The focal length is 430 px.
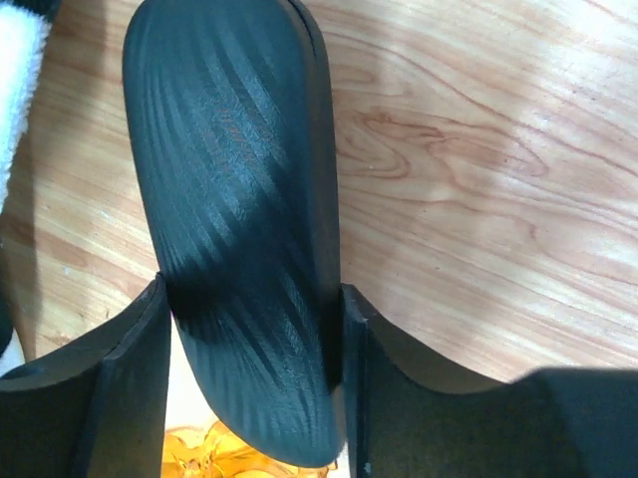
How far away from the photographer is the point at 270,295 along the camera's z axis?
118 mm

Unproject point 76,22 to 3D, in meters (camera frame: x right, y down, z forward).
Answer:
(-0.083, -0.075, 0.139)

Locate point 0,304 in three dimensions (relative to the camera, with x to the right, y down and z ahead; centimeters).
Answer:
(-15.9, 3.3, 19.9)

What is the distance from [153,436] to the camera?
0.306ft

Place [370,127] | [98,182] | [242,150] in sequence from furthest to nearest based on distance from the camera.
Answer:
1. [98,182]
2. [370,127]
3. [242,150]

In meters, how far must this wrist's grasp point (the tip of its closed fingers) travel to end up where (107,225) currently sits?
0.080

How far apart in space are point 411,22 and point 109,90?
4.13 inches

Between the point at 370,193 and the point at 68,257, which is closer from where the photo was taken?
the point at 370,193

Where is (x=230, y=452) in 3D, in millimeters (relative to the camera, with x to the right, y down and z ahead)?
(-42, 102, 202)

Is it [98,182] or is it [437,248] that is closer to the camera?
[437,248]

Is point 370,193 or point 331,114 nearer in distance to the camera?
point 331,114

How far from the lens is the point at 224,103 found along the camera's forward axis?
10.2cm

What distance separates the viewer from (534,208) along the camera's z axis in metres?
0.131

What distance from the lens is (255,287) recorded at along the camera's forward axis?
11.8cm

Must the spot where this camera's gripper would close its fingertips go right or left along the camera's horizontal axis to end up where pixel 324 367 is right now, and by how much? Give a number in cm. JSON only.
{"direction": "right", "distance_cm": 2.1}

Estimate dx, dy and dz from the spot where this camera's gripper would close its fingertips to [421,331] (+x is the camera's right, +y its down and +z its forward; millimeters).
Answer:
(57, 15, 12)

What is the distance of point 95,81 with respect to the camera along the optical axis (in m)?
0.147

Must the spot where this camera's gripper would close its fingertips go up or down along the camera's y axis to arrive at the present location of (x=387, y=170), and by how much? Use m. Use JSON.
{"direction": "up", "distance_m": 0.040}

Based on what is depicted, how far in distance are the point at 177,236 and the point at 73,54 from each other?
0.277ft

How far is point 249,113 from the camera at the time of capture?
101 millimetres

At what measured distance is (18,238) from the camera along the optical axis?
0.195 meters

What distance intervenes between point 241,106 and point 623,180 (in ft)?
0.340

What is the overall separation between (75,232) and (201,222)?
0.339ft

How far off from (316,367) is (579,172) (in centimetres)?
9.2

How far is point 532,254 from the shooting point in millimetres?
137

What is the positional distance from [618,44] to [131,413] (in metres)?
0.137

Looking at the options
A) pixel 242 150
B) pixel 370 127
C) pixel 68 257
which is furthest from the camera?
pixel 68 257
